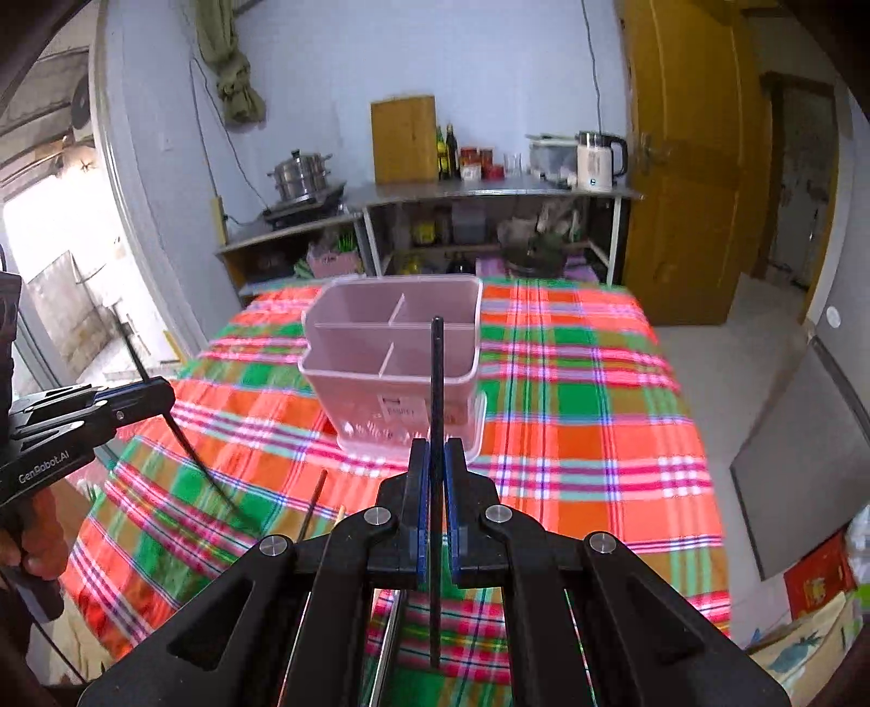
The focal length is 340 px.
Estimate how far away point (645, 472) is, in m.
0.25
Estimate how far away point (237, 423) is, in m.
0.37
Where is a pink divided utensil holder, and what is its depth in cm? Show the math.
Pixel: (367, 361)
Opposite edges: (389, 277), (393, 458)
Apparent span = √((393 − 389)² + (458 − 277)²) = 181 px
Real span ≈ 17.2 cm
Depth = focal length × real span / apparent span = 340 × 17.2 / 181 = 32.3 cm
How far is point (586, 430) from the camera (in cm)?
30.3
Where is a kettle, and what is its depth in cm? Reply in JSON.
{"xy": [596, 175], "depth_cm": 100.9}
